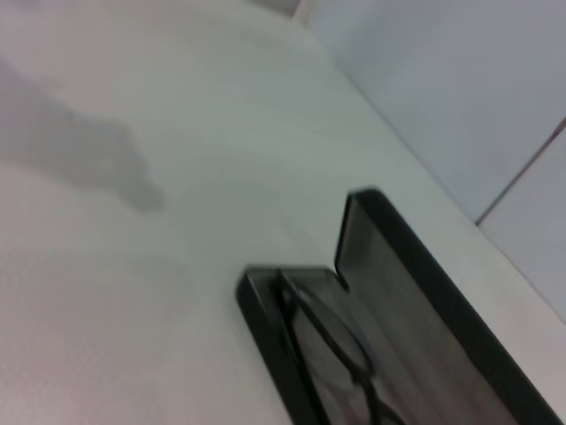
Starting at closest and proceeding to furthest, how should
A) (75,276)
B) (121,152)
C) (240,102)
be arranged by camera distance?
(75,276), (121,152), (240,102)

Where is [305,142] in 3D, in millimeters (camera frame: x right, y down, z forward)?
(15, -64, 481)

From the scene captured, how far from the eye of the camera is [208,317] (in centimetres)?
27.5

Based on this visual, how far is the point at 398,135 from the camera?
2.014 ft

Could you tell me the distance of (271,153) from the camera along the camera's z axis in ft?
1.424

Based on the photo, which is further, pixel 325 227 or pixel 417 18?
pixel 417 18

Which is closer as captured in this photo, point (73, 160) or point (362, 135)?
point (73, 160)

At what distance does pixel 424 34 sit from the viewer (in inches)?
22.88

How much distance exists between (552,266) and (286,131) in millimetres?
259

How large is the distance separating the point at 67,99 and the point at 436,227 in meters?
0.322

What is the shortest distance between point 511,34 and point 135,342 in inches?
16.74

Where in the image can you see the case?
[424, 283]

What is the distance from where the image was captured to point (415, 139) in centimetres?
59.3

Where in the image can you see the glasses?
(332, 340)

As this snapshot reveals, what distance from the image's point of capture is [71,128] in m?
0.332

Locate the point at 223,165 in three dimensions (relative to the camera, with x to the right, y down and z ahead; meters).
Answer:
(-0.048, -0.035, 0.386)

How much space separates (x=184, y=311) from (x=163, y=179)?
103 millimetres

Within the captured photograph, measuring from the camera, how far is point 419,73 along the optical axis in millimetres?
586

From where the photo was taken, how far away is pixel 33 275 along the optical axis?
0.245m
